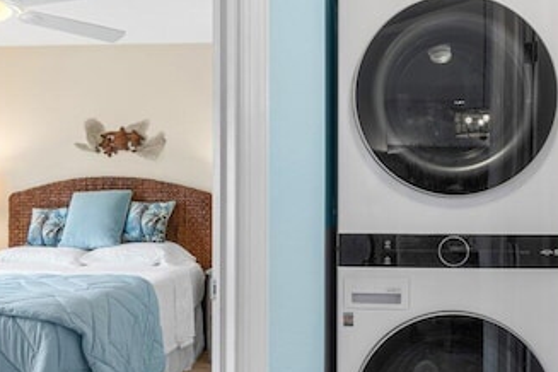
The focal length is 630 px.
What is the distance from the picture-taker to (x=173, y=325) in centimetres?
416

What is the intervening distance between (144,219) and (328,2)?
10.4 feet

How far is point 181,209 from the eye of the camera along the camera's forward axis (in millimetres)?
5213

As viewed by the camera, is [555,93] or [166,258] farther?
[166,258]

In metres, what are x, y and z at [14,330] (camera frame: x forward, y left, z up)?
(2.75, 1.11, -0.61)

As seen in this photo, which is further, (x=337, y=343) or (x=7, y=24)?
(x=7, y=24)

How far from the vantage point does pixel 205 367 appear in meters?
4.57

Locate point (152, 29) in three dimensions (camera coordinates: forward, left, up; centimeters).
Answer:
(504, 96, 120)

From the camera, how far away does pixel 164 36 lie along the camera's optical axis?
5.22m

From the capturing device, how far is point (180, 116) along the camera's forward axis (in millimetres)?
5361

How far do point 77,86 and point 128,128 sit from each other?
23.3 inches

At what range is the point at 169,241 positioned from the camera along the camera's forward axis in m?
5.14

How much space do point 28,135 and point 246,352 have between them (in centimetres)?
451

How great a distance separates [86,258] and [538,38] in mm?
3827

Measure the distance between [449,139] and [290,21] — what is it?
0.57 metres

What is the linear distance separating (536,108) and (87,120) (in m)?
4.38

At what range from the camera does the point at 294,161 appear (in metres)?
1.80

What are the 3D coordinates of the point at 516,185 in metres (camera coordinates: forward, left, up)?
(1.82, -0.70, 0.00)

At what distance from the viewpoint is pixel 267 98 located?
1.73 metres

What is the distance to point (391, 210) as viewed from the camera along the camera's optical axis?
1.87m

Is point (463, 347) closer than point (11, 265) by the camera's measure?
Yes
